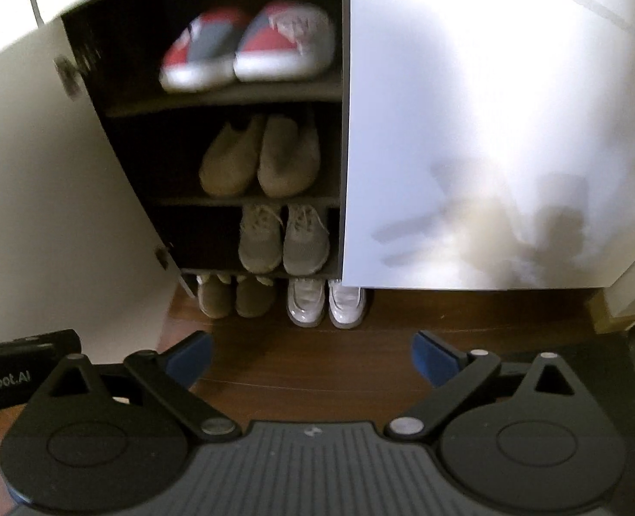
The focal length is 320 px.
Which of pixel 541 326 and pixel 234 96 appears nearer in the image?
pixel 234 96

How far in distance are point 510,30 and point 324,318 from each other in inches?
28.21

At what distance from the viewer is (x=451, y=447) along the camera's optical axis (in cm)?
4.8

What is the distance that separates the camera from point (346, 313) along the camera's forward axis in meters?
0.76

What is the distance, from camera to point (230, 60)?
14.54 inches

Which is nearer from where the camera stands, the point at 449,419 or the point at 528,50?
the point at 449,419

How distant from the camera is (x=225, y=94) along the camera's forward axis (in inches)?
15.39

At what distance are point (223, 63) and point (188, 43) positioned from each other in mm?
63

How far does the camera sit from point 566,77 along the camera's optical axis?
0.30 metres

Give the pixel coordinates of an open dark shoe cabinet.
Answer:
[149,203]

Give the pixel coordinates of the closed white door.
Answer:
[494,128]

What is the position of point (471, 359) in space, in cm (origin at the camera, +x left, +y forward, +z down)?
(-4.7, 8.7, 3.1)

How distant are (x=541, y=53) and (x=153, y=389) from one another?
0.49 m

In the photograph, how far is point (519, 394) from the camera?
61 mm

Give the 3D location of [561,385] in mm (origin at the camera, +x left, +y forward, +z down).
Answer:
(-65, 63, 34)

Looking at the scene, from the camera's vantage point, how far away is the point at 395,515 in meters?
0.04

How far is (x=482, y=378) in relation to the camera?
0.07 meters

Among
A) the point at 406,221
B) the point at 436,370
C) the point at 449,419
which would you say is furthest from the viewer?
the point at 406,221

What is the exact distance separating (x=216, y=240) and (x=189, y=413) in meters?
0.75
